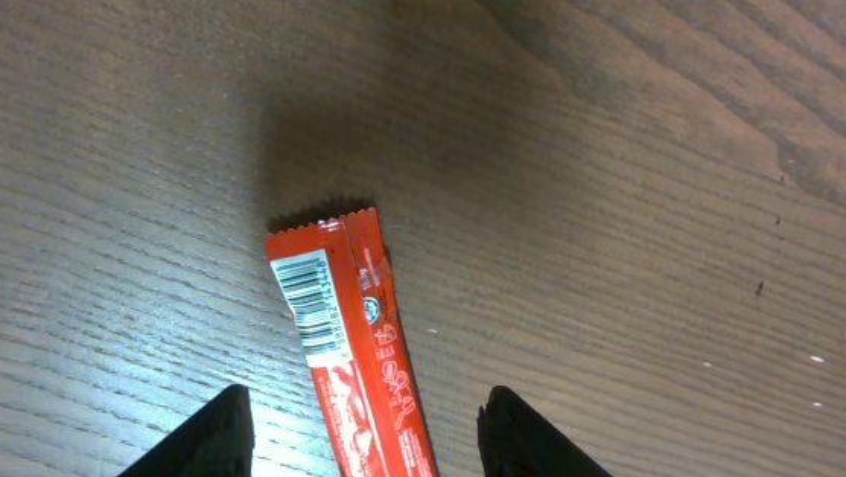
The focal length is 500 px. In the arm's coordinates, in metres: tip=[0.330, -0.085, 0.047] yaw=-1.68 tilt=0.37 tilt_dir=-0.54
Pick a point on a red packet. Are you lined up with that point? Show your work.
Red packet: at (326, 255)
Where the gripper would land: (332, 333)
Offset right in the picture ≈ -0.003 m
Offset up in the picture ≈ 0.023 m
Picture right, in the arm's axes = (cos(yaw), sin(yaw)) = (cos(-1.68), sin(-1.68)) = (-0.109, -0.994)
Picture up, in the arm's axes = (-sin(yaw), cos(yaw)) = (0.994, -0.109)
Move = offset right · picture right + offset up · picture up = -0.003 · (-0.109, -0.994) + 0.023 · (0.994, -0.109) = (0.023, 0.000) m
Target = tip + move = (0.330, -0.085) + (0.023, 0.000) = (0.353, -0.085) m
Length of the move = √(0.023² + 0.000²) = 0.023 m
Lined up (within 0.02 m)? 0.023 ≥ 0.02, so no
